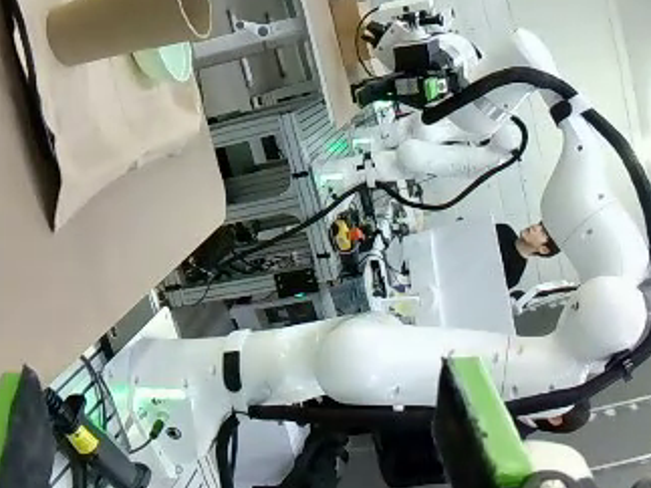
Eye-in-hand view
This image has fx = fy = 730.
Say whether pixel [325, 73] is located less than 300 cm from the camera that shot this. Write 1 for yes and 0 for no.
1

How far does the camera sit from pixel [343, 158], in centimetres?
274.6 cm.

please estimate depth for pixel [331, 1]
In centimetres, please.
265.4 cm.

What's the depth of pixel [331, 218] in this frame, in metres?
2.605 m.

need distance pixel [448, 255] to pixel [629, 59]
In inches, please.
127.9 in.

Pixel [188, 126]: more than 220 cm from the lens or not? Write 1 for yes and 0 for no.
0

